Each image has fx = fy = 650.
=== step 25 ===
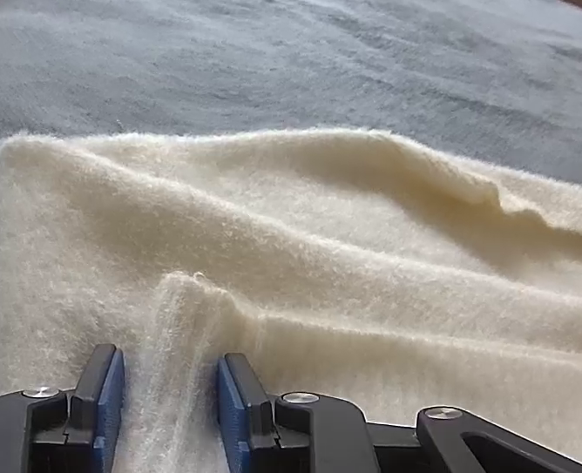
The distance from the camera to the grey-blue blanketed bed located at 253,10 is 0.47 metres.
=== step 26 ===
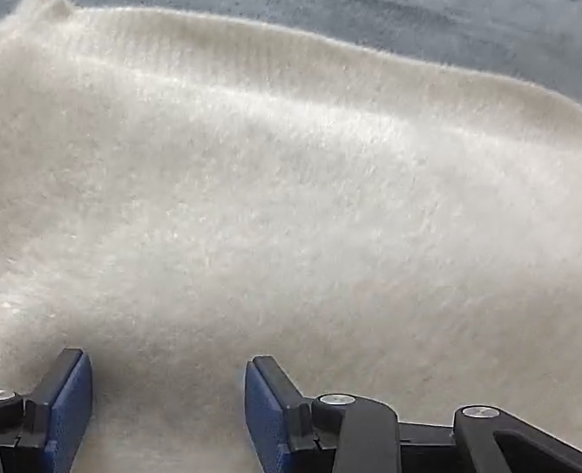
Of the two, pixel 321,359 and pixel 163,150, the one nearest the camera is pixel 321,359.
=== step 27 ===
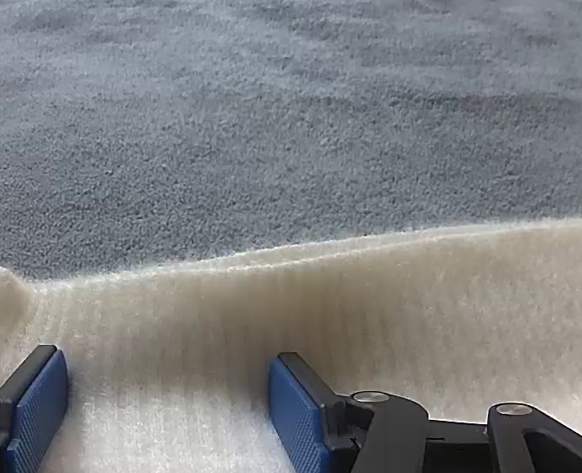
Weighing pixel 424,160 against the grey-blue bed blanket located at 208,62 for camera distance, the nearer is pixel 424,160.
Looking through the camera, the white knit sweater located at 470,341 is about 0.16 metres away.
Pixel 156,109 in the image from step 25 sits 0.31 metres from the camera.
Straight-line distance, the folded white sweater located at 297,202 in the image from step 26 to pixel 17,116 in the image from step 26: 0.10 metres.
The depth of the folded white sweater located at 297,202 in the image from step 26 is 0.23 metres.
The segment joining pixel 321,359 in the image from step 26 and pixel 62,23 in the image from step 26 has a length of 0.20 metres.
